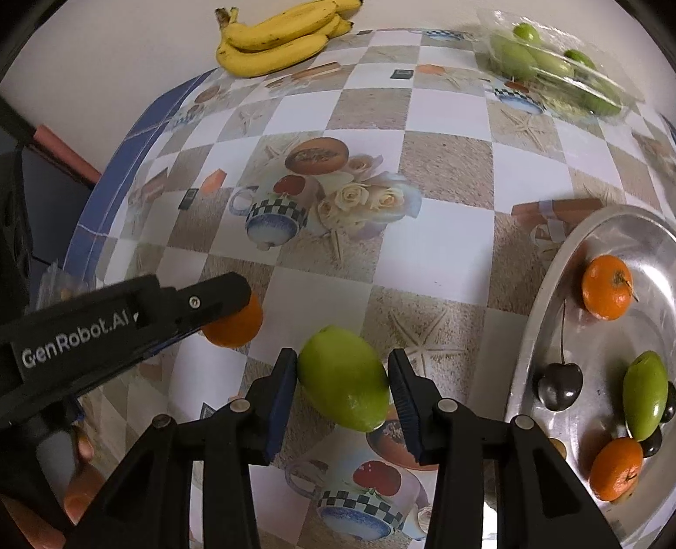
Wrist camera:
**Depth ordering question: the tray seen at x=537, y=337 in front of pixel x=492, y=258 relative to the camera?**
Yes.

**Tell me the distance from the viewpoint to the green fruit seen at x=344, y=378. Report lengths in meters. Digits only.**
0.105

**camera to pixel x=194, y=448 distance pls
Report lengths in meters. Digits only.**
0.059

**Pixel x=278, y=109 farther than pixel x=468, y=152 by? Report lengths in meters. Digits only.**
0.074

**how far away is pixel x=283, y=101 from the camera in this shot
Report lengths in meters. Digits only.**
0.238

